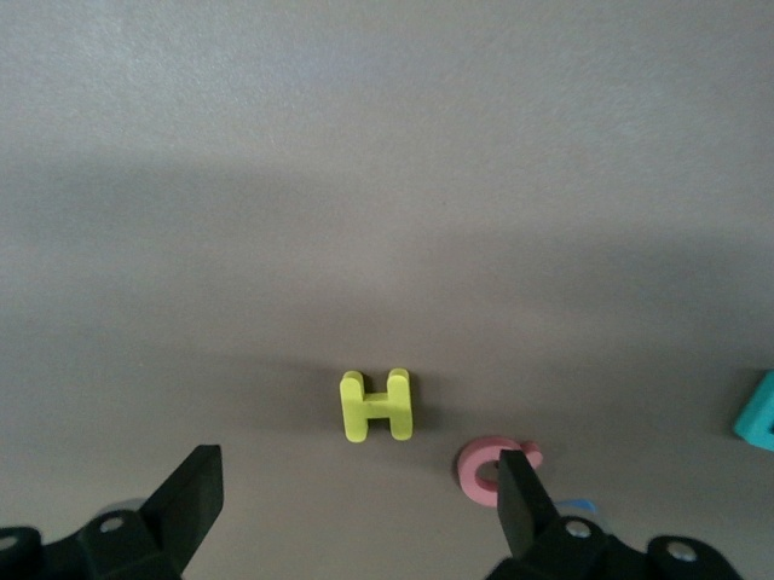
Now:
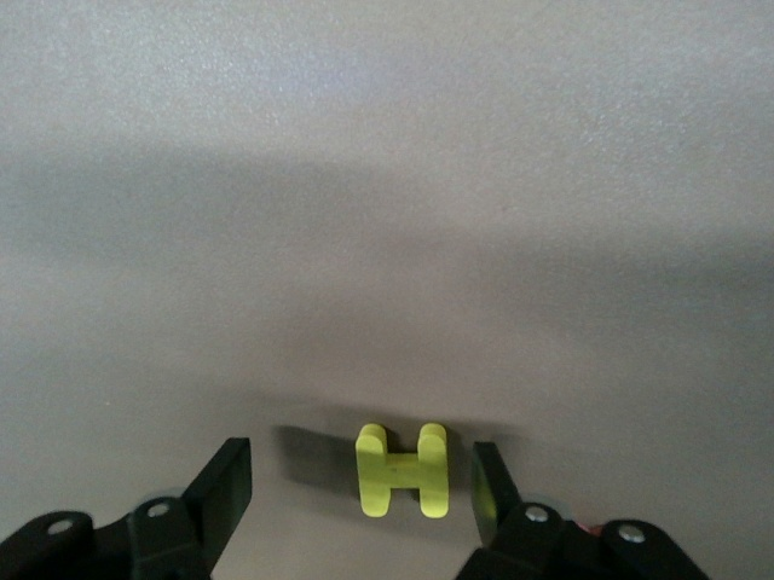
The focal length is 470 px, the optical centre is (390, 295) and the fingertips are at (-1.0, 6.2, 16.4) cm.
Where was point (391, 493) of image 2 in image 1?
[368, 423]
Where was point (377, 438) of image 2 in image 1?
[357, 382]
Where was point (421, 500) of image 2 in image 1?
[391, 427]
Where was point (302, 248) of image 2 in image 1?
[294, 236]
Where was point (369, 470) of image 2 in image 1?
[350, 407]
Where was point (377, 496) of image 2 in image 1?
[357, 425]
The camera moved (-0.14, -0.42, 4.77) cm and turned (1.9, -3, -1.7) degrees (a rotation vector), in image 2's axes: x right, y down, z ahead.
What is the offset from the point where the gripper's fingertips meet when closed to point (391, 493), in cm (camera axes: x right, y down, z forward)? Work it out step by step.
Same point in image 1: (368, 423)
Lens distortion: small
Without the rotation = (368, 423) rotated by (-1.9, 3, 1.7) degrees = (388, 439)
Shift in y = 439 - 493 = -54 px
Pixels from centre = 439 - 295 = 144 px
Depth = (focal length * move down - pixels from centre * move ahead) / shift = (470 * (-0.42) - 144 * 4.77) / (-54) = (-197.4 - 686.88) / (-54) = -884.28 / (-54) = 16.4 cm
Right of the camera = (x - centre x) * depth / focal length = (391 - 390) * 16.4 / 470 = 0.0 cm
Down from the camera = (y - centre y) * depth / focal length = (493 - 295) * 16.4 / 470 = 6.9 cm
From the fingertips = (right, down, depth) - fingertips = (0.0, 6.9, 16.4) - (-1.0, 6.2, 16.4) = (1.0, 0.7, 0.0) cm
Between the fingers? yes
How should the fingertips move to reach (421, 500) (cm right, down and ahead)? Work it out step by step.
Same point in image 1: (391, 427)
Lens distortion: small
Without the rotation = (391, 427) rotated by (-1.9, 3, 1.7) degrees = (412, 444)
Shift in y = 444 - 500 = -56 px
Pixels from centre = 444 - 295 = 149 px
Depth = (focal length * move down - pixels from centre * move ahead) / shift = (470 * (-0.42) - 149 * 4.77) / (-56) = (-197.4 - 710.73) / (-56) = -908.13 / (-56) = 16.2 cm
Right of the camera = (x - centre x) * depth / focal length = (421 - 390) * 16.2 / 470 = 1.1 cm
Down from the camera = (y - centre y) * depth / focal length = (500 - 295) * 16.2 / 470 = 7.1 cm
From the fingertips = (right, down, depth) - fingertips = (1.1, 7.1, 16.2) - (-1.0, 6.2, 16.4) = (2.1, 0.9, -0.2) cm
Between the fingers? maybe
